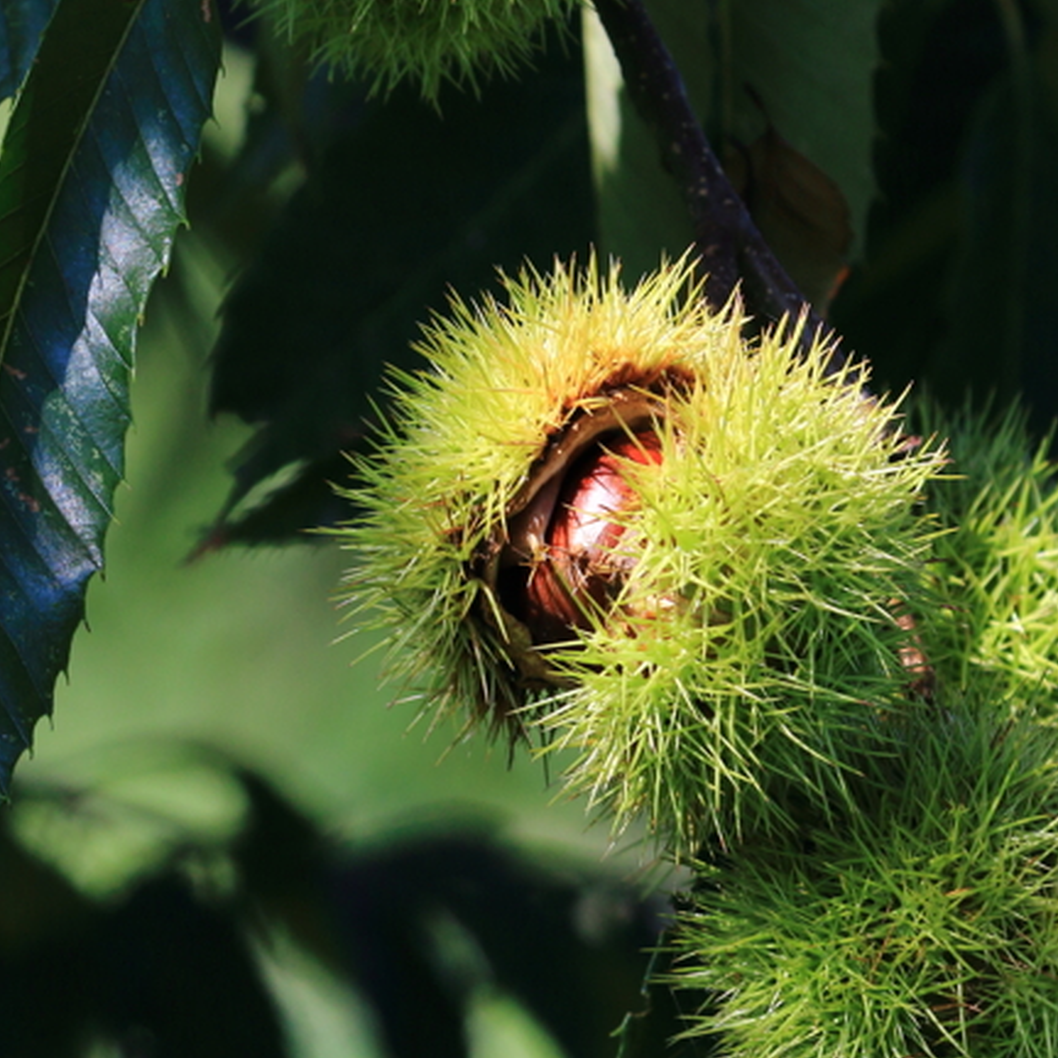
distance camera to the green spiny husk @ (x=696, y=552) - 33.5 centimeters.
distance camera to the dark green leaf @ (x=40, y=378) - 35.7 centimeters.
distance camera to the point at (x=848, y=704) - 33.9 centimeters.
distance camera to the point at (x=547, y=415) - 34.7 centimeters.
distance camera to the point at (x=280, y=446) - 48.0 centimeters.
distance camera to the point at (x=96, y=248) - 36.1 centimeters.
